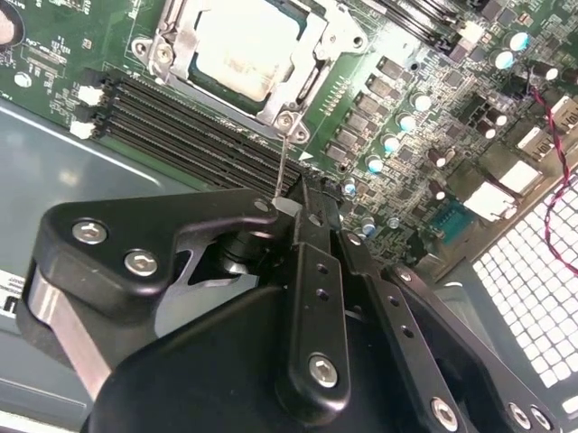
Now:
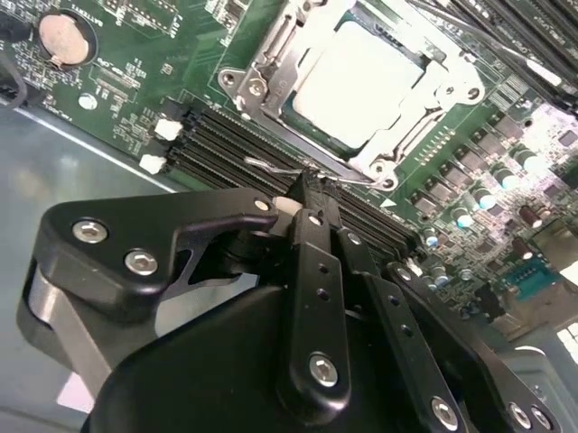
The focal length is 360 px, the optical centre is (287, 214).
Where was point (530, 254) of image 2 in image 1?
[442, 195]
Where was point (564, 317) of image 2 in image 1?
[478, 249]
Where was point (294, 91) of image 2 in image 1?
[196, 53]
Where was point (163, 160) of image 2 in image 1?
[92, 126]
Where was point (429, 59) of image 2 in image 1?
[307, 12]
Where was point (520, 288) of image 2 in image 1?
[445, 231]
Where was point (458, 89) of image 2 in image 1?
[340, 38]
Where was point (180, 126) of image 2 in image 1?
[101, 93]
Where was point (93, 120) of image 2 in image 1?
[30, 97]
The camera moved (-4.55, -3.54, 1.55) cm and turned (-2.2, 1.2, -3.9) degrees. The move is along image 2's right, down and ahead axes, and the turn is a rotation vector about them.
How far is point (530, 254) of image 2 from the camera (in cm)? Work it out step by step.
Match in image 1: (442, 195)
Lens distortion: small
Corrected for the turn = (442, 195) rotated by (2.2, -1.2, 3.9) degrees = (435, 192)
Disparity in x = 435 − 530 = -95 px
Pixels from centre = 435 − 287 = 148 px
Depth = (focal length × move right − pixels from centre × move ahead) / disparity = (360 × (-4.55) − 148 × 1.55) / (-95) = (-1638 − 229.4) / (-95) = -1867.4 / (-95) = 19.7 cm
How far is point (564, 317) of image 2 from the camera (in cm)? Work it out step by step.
Match in image 1: (478, 249)
Lens distortion: small
Corrected for the turn = (478, 249) rotated by (2.2, -1.2, 3.9) degrees = (465, 247)
Disparity in x = 465 − 564 = -99 px
Pixels from centre = 465 − 287 = 178 px
Depth = (focal length × move right − pixels from centre × move ahead) / disparity = (360 × (-4.55) − 178 × 1.55) / (-99) = (-1638 − 275.9) / (-99) = -1913.9 / (-99) = 19.3 cm
